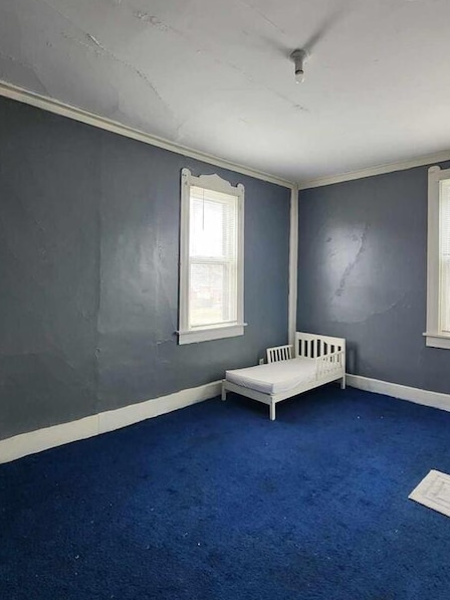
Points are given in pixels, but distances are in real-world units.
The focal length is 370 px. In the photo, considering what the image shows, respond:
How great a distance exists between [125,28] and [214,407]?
3138mm

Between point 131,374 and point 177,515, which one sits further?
point 131,374

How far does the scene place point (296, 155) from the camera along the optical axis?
3790 mm

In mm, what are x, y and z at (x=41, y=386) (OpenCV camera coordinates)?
(-1356, 629, 2873)

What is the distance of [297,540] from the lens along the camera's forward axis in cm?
194

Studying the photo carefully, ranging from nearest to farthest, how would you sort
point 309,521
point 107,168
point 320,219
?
point 309,521 < point 107,168 < point 320,219

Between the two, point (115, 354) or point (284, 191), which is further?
point (284, 191)

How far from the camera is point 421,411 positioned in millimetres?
3671

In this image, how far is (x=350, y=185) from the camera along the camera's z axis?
4.37 m

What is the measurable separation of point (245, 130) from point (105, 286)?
181cm

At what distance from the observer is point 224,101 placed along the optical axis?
2.65m

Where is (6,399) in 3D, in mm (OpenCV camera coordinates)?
(-1522, 682, 2717)

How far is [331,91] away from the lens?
2477 millimetres

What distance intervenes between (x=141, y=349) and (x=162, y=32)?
2447 mm

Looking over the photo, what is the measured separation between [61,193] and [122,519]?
2.26m

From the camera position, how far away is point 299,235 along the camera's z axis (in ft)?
16.0

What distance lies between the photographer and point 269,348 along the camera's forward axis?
463 centimetres

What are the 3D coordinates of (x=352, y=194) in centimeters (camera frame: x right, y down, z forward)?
(152, -127, 435)

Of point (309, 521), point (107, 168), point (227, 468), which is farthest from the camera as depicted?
point (107, 168)

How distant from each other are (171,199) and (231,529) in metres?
2.73

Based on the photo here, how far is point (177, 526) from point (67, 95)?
2867 millimetres

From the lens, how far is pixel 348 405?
3.85 m

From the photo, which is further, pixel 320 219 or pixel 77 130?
pixel 320 219
